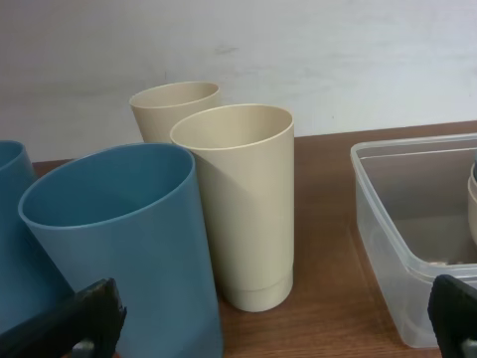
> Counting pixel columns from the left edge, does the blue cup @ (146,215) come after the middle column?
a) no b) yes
a
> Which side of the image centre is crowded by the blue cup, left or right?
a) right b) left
b
